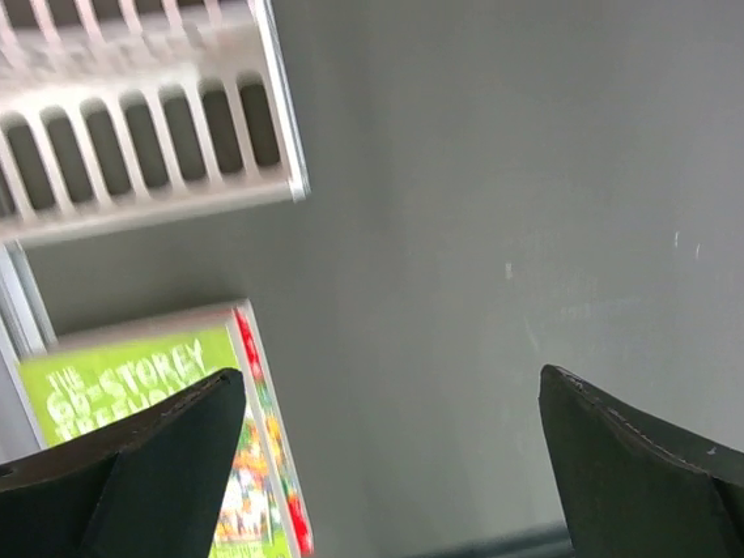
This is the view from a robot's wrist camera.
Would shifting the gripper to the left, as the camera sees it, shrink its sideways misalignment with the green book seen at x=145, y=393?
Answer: yes
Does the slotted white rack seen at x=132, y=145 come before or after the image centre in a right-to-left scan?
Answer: after
